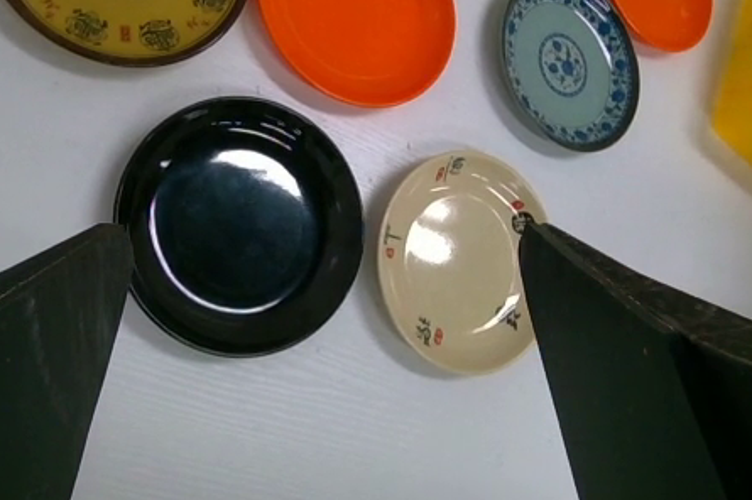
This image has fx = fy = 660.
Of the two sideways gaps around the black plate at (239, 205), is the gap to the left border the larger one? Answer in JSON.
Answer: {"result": "no"}
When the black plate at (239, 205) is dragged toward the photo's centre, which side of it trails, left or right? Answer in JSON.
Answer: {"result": "left"}
